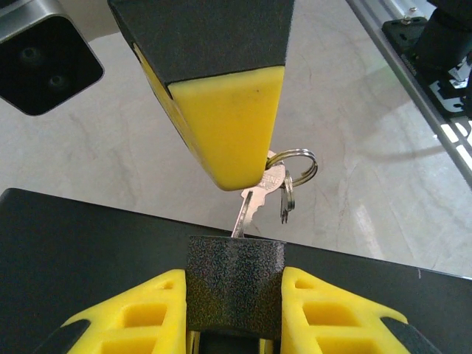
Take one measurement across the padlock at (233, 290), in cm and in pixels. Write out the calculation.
Real size ≈ 2.6 cm
Endpoints: (231, 331), (237, 238)
Apparent size = √((237 - 231)² + (331 - 238)²) = 93 px
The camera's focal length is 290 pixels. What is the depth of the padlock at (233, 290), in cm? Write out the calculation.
Depth = focal length · real size / apparent size = 290 · 2.6 / 93 = 8.1 cm
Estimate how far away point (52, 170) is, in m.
0.352
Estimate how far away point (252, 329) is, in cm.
8.0
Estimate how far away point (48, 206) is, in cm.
12.5
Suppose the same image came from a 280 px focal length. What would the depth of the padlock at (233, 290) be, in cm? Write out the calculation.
Depth = focal length · real size / apparent size = 280 · 2.6 / 93 = 7.8 cm
